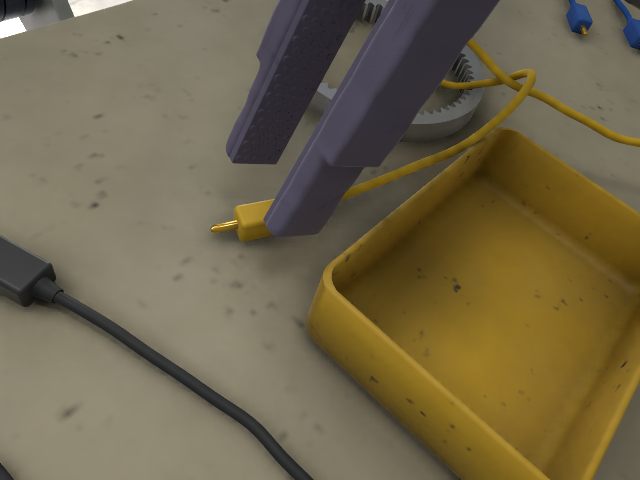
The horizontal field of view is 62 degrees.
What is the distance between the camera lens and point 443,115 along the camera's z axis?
0.311 meters

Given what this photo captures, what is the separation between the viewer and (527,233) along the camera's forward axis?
0.279 m

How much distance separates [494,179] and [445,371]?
4.86 inches

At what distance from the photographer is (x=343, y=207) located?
269mm

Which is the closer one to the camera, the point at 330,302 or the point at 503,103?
the point at 330,302

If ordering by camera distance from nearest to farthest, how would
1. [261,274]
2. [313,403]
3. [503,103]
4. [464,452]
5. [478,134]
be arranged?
[464,452], [313,403], [261,274], [478,134], [503,103]

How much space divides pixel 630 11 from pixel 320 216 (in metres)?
0.457

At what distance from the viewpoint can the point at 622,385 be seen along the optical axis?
195 millimetres

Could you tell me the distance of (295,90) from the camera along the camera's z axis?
0.214 m

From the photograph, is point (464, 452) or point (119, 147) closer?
point (464, 452)

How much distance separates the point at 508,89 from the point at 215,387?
290 mm

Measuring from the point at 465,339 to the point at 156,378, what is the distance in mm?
129

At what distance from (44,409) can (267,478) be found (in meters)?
0.080

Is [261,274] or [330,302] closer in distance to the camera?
[330,302]

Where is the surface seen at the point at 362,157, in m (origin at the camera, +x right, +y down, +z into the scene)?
(0.015, -0.029, 0.186)

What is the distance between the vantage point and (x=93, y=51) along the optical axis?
30.2cm

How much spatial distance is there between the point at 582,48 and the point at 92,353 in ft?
1.404

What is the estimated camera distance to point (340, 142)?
0.176 m

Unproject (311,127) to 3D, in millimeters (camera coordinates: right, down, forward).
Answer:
(-5, -64, 301)

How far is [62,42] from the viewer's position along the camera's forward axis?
0.301 m

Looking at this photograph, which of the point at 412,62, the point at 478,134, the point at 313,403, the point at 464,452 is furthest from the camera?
the point at 478,134

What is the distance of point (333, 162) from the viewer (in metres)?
0.180

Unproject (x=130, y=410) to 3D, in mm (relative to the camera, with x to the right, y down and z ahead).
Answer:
(-67, 61, 188)
